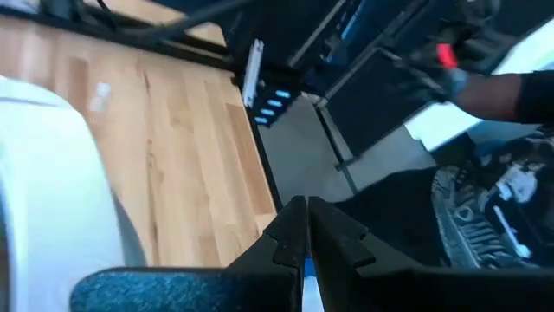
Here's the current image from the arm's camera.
[request] Point x=433, y=142 is how far from the camera?
[A] 180 cm
[B] 340 cm
[reply] [B]
[request] Along the viewing direction, how far away is point x=86, y=64?
[A] 49 cm
[B] 76 cm
[reply] [A]
[request] Who is nearer to the camera, point x=121, y=154 or point x=267, y=42?
[A] point x=121, y=154
[B] point x=267, y=42
[reply] [A]
[request] Now find how far point x=90, y=87 is from point x=104, y=42.
[A] 25 cm
[B] 12 cm
[reply] [B]
[request] Estimate how far from the lens point x=51, y=255 is.
[A] 5 cm
[B] 14 cm
[C] 7 cm
[D] 10 cm
[reply] [D]
[request] Need depth of point x=90, y=87 from the camera.
[A] 85 cm
[B] 48 cm
[reply] [B]
